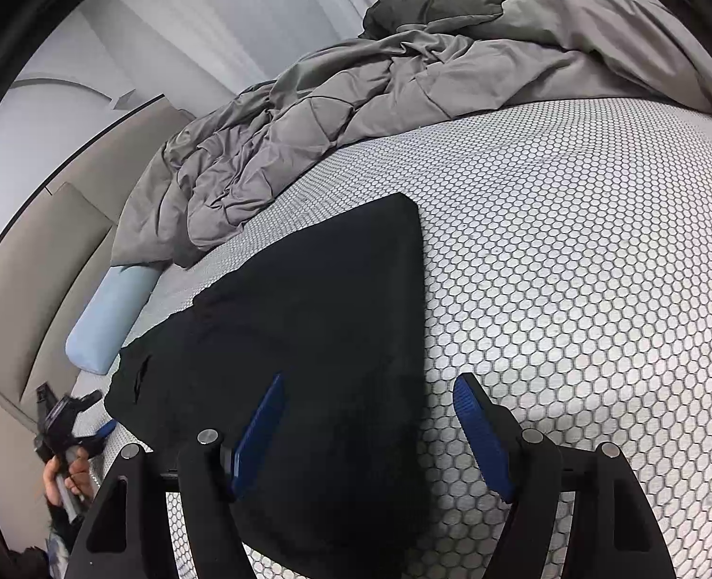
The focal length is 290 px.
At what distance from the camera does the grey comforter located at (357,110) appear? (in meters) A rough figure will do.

0.57 meters

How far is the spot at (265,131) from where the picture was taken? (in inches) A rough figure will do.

28 inches

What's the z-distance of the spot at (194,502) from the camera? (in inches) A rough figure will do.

2 inches

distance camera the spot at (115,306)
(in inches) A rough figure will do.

30 inches

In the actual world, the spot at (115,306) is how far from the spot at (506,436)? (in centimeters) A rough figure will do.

110 centimeters

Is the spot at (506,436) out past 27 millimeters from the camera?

Yes

